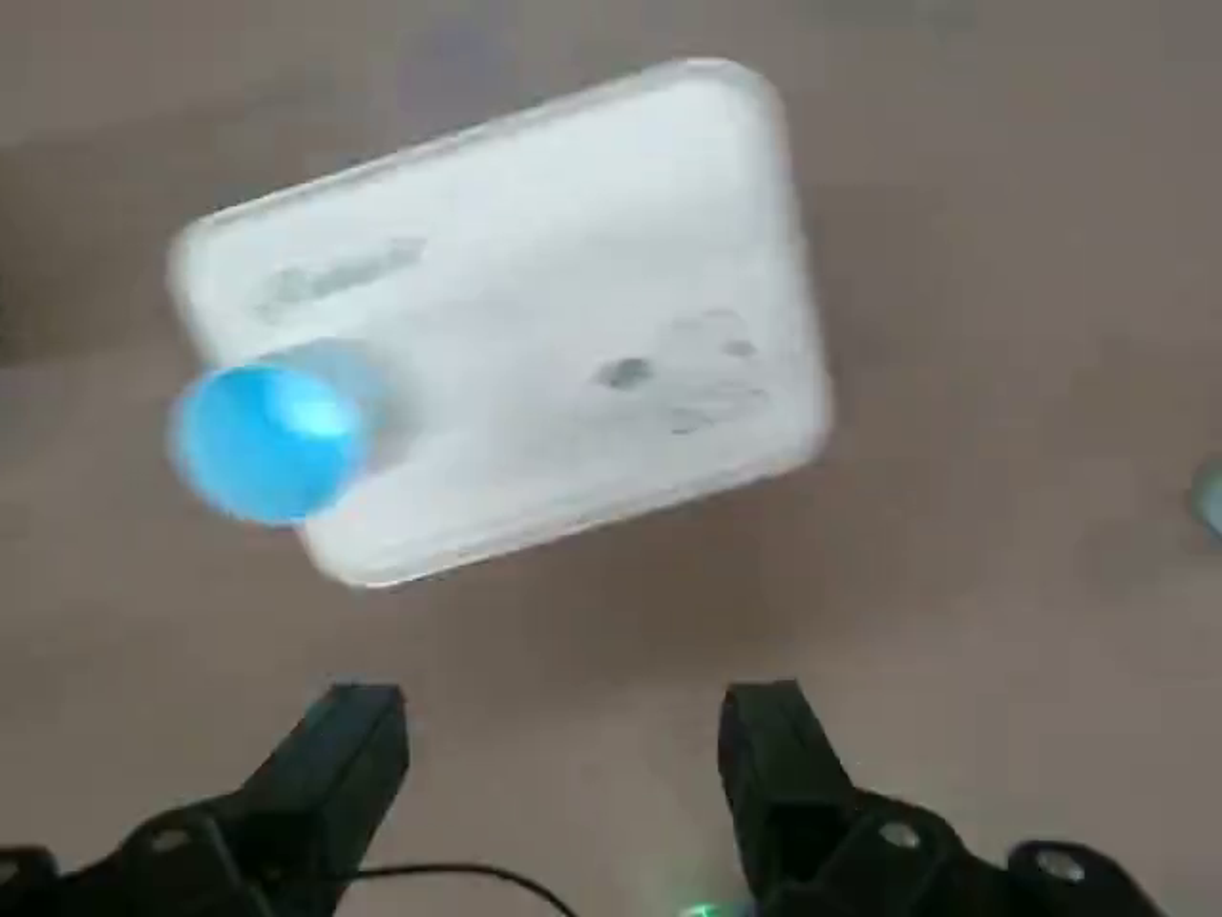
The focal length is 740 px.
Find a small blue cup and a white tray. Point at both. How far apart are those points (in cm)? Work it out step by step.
Small blue cup: pixel (268, 434), depth ≈ 35.6 cm
White tray: pixel (575, 270), depth ≈ 38.7 cm
Gap in the image plane ≈ 17.1 cm
Depth gap = 38.7 - 35.6 = 3.1 cm
Straight-line distance = sqrt(gap in the image plane^2 + depth gap^2) = sqrt(17.1^2 + 3.1^2) = 17.4 cm
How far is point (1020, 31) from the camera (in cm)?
35.9
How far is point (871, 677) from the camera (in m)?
0.506
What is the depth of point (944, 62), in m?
0.362
